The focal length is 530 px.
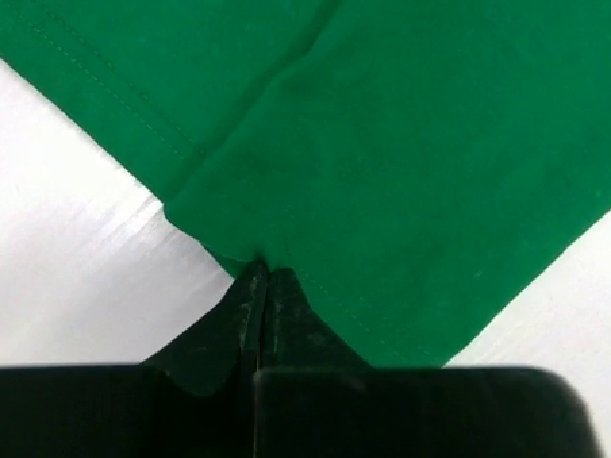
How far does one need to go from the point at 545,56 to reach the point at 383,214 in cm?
6.5

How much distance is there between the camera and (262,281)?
0.423 feet

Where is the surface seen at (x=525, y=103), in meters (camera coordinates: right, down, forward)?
(0.064, -0.037, 0.155)

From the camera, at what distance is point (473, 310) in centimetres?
17.2

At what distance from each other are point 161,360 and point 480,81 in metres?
0.120

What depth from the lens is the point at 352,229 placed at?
164mm

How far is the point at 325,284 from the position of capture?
169 mm

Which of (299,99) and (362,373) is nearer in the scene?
(362,373)

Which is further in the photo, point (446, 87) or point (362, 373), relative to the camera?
point (446, 87)

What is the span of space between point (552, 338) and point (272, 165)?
4.37 inches

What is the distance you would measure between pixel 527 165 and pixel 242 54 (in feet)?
0.298

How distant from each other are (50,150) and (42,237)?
0.093 feet

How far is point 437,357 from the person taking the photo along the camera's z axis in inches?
6.94

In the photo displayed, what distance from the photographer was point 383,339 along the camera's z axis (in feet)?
0.567

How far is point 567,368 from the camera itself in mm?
183

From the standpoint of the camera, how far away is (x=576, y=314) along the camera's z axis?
7.01 inches

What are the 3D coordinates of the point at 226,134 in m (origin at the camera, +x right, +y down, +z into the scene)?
(-0.023, -0.028, 0.155)

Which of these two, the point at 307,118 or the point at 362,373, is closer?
the point at 362,373

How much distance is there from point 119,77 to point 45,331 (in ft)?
0.291

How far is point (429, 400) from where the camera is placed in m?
0.033

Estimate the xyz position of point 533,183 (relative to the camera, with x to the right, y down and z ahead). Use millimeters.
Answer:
(69, -14, 161)
